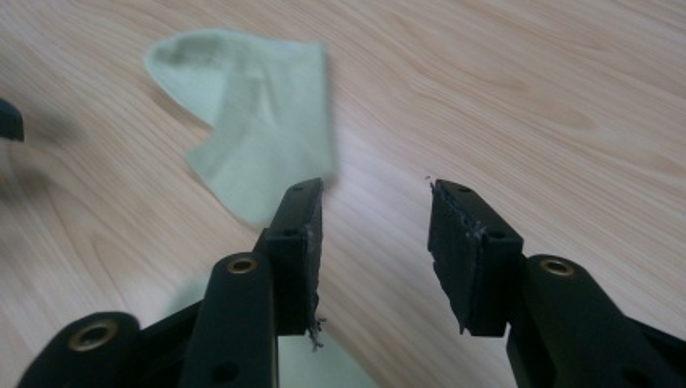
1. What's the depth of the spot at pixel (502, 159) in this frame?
0.191 metres
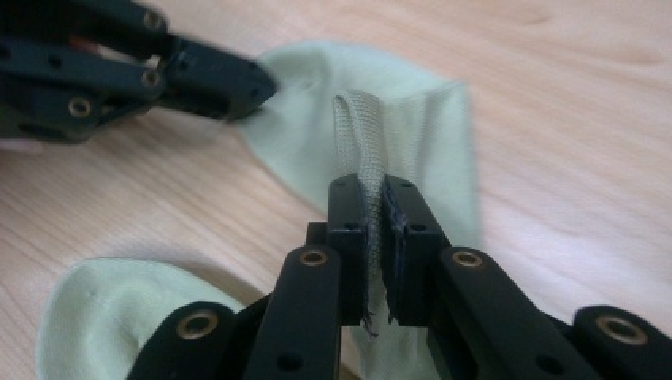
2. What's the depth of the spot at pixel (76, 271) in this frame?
0.113 metres
